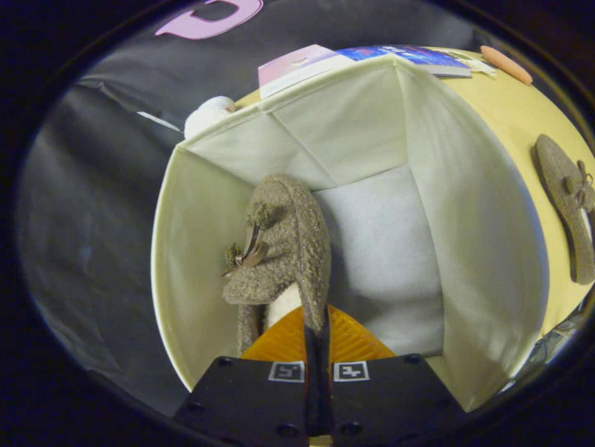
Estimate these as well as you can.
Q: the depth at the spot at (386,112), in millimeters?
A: 126mm from the camera.
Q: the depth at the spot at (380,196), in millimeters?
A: 204mm from the camera.
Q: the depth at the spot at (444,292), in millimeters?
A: 146mm from the camera.
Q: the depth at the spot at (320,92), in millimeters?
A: 108mm from the camera.
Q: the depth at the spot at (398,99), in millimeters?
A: 111mm from the camera.
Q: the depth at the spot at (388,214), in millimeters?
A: 197mm from the camera.
